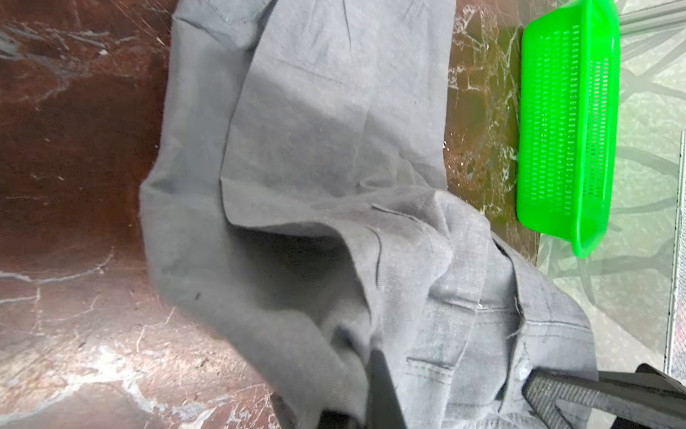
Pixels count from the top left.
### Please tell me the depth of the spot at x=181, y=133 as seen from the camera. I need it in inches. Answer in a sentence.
It's about 6 in away.

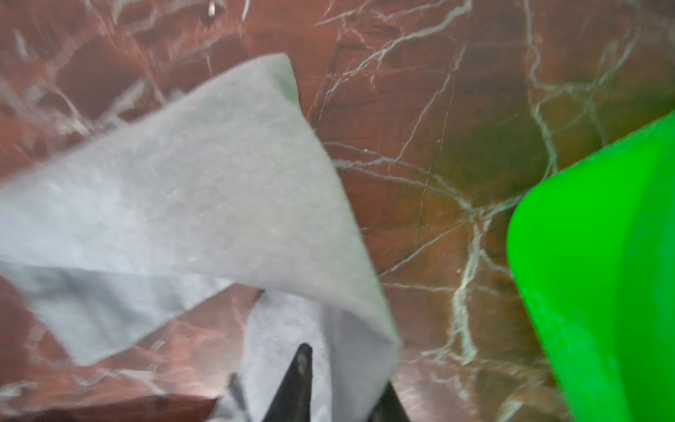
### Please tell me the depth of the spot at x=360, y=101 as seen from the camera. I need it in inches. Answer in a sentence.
It's about 5 in away.

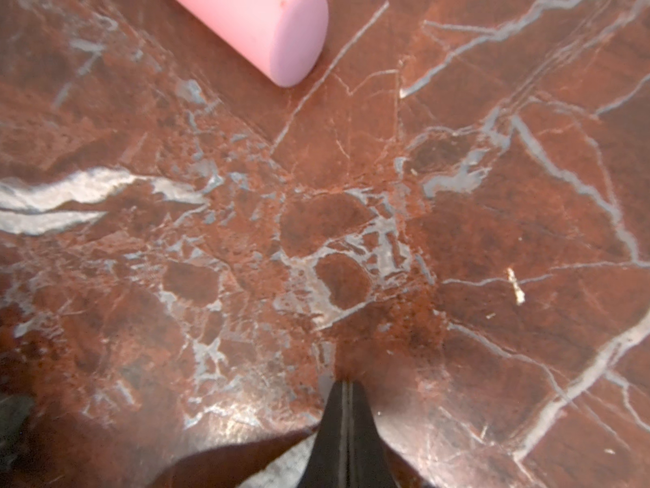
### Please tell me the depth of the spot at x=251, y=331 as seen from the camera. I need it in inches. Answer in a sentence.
It's about 4 in away.

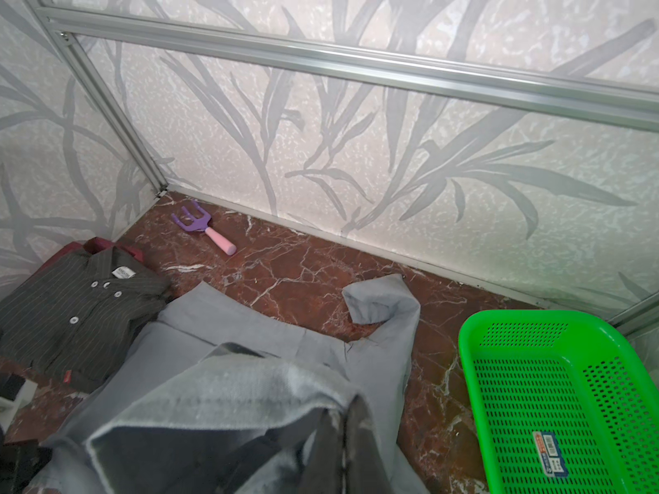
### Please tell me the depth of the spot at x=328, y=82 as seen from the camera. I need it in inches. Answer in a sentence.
It's about 18 in away.

